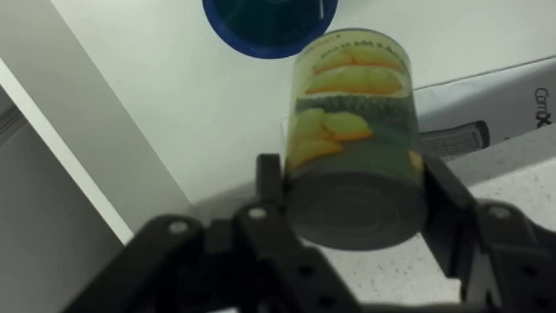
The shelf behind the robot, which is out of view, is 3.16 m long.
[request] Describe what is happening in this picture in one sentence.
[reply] A dark gripper holds a can with yellow and orange pictures on its label above a pale surface, with a round blue object and a white item with dark printing nearby.
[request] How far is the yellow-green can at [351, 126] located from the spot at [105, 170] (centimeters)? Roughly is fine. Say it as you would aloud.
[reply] twenty-eight centimetres
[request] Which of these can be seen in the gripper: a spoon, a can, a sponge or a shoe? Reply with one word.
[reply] Can
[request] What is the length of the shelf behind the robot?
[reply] The shelf behind the robot is 3.16 m long.
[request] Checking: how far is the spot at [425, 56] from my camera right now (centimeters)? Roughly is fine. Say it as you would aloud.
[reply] forty centimetres
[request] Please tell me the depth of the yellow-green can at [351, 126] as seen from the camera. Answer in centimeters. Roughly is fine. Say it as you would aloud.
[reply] fifteen centimetres
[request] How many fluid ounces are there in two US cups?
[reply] There are 16 US fluid ounces in two US cups.
